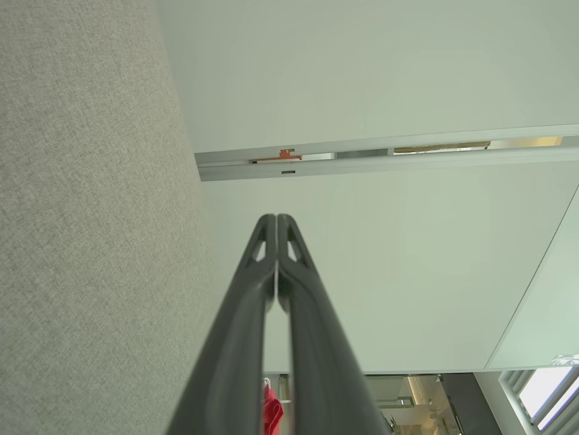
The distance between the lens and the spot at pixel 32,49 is 14.6 centimetres.
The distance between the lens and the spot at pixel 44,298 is 15.3 centimetres.
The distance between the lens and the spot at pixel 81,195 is 18.1 centimetres.
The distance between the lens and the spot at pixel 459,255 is 93.8 centimetres.
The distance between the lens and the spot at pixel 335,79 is 63.8 centimetres.
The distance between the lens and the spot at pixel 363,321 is 110.7 centimetres.
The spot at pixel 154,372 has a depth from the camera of 26.3 centimetres.
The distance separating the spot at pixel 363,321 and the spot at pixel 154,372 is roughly 96.1 centimetres.
